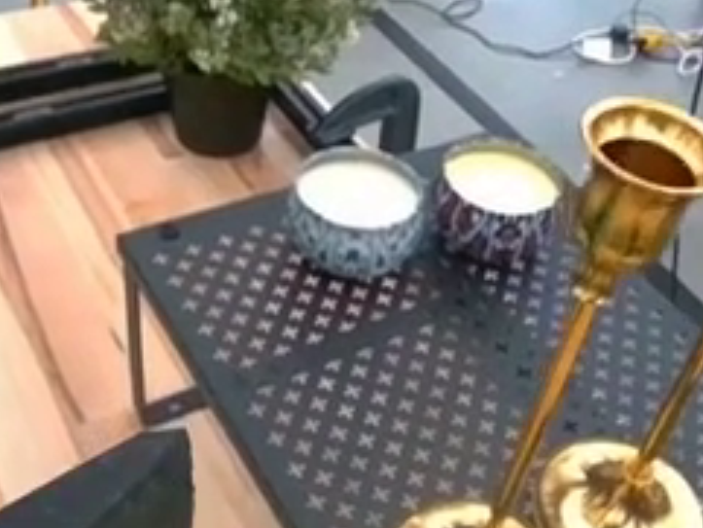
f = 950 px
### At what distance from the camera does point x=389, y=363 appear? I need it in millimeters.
approximately 405 millimeters

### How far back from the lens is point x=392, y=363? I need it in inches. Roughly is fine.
approximately 16 inches

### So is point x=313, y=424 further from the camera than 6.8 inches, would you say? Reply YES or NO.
YES

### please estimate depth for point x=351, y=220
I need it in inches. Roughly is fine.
approximately 16 inches

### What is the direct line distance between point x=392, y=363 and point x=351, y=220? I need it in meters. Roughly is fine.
approximately 0.06 meters

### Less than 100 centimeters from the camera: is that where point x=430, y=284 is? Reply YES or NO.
YES

